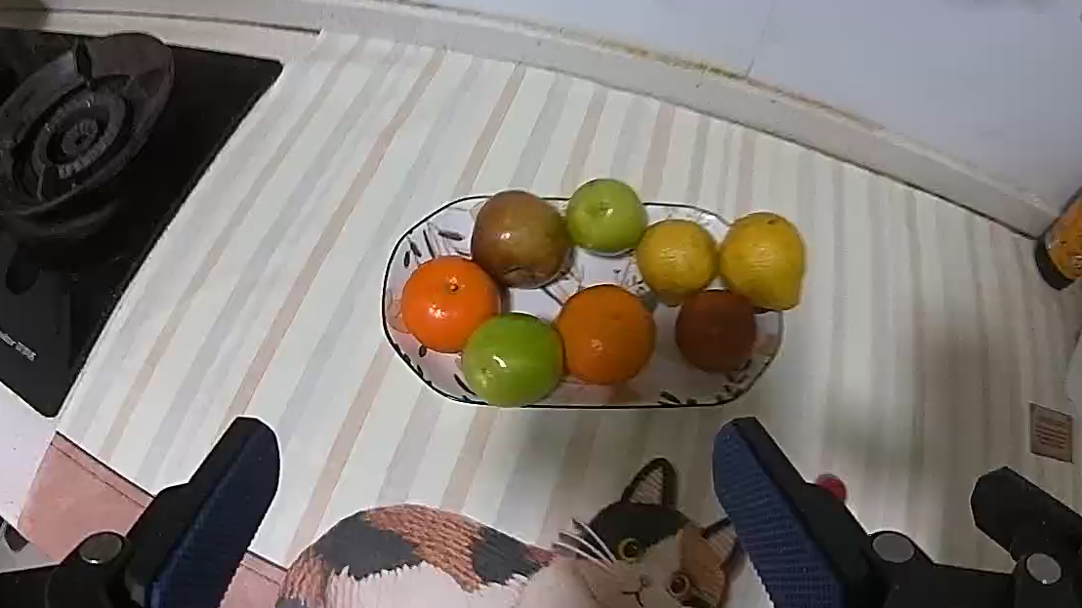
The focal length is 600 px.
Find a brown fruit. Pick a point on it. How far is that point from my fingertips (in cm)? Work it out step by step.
Where the fingertips would meet: at (491, 412), depth: about 13.1 cm
Brown fruit: at (518, 232), depth: about 37.5 cm
Ahead = object depth - fingertip depth = 37.5 - 13.1 = 24.4 cm
Right of the fingertips: about 1.6 cm
Down from the fingertips: about -4.9 cm
Total distance = sqrt(ahead^2 + right^2 + down^2) = sqrt(24.4^2 + 1.6^2 + (-4.9)^2) = 24.9 cm
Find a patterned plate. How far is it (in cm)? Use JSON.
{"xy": [670, 383], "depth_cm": 37.6}
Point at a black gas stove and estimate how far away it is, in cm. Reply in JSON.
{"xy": [19, 202], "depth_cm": 43.5}
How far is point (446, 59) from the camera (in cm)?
56.1
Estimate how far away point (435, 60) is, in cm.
55.9
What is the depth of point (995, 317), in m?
0.413
